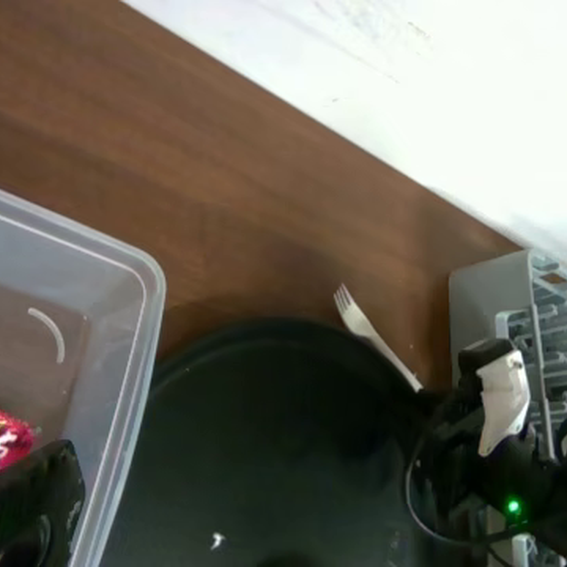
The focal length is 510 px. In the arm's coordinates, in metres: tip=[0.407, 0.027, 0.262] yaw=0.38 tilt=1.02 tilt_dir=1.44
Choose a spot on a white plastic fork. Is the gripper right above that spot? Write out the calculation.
White plastic fork: at (355, 320)
Where the gripper would land: (37, 478)
Gap right in the image ≈ 0.245 m
Gap up in the image ≈ 0.148 m
Image right, in the arm's axes = (cos(yaw), sin(yaw)) = (cos(0.38), sin(0.38)) = (0.929, 0.371)
Image up, in the arm's axes = (-sin(yaw), cos(yaw)) = (-0.371, 0.929)
Move = gap right × image right + gap up × image up = 0.245 × (0.929, 0.371) + 0.148 × (-0.371, 0.929) = (0.173, 0.228) m
Target = tip + move = (0.407, 0.027) + (0.173, 0.228) = (0.580, 0.255) m
Distance to move = √(0.173² + 0.228²) = 0.286 m
Lined up (within 0.02 m)? 0.286 ≥ 0.02, so no
